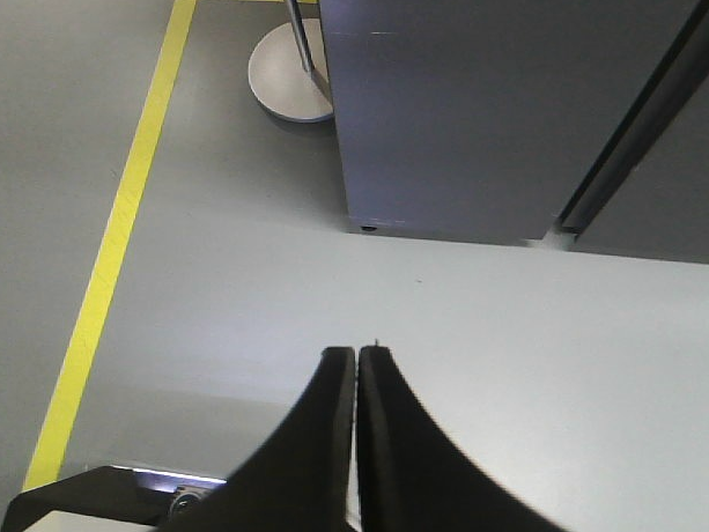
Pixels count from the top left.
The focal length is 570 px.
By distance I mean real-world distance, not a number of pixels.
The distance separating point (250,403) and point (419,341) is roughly 12.9in.
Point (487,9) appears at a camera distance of 22.6in.
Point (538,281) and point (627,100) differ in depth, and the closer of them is point (627,100).
